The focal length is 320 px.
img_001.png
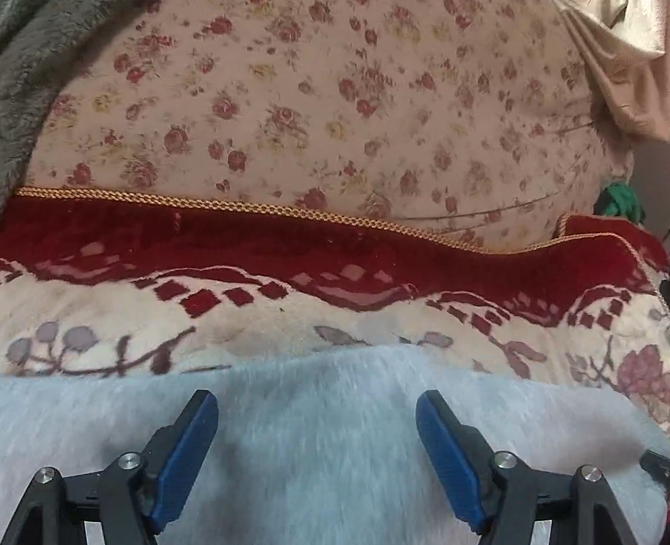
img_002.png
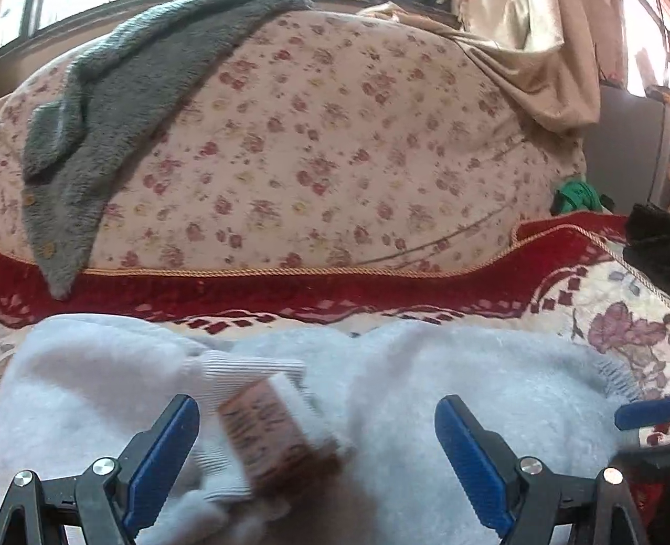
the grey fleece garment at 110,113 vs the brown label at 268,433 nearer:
brown label
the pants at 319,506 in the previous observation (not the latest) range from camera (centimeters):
10.4
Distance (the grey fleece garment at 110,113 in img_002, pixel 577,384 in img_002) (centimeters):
72.9
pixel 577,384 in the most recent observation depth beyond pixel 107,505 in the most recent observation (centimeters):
17.0
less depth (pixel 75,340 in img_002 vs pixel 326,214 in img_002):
pixel 75,340 in img_002
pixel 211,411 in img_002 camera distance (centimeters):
15.3
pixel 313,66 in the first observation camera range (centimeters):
30.5
